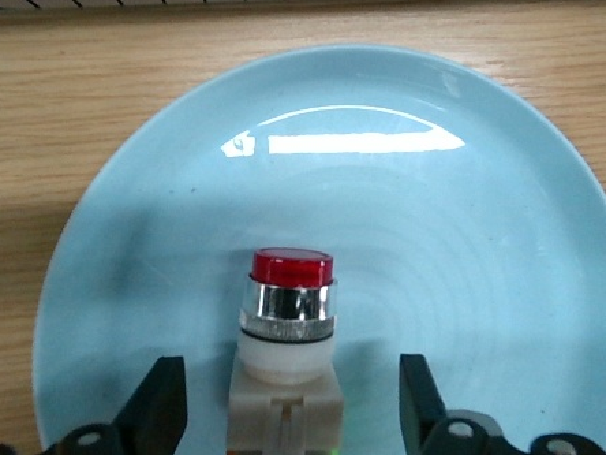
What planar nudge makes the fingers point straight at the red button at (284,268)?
left 1mm; up 40mm
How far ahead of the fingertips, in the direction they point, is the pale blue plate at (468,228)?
22mm
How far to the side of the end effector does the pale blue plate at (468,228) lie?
right 59mm
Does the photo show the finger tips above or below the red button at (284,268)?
below
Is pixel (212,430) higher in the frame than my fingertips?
no
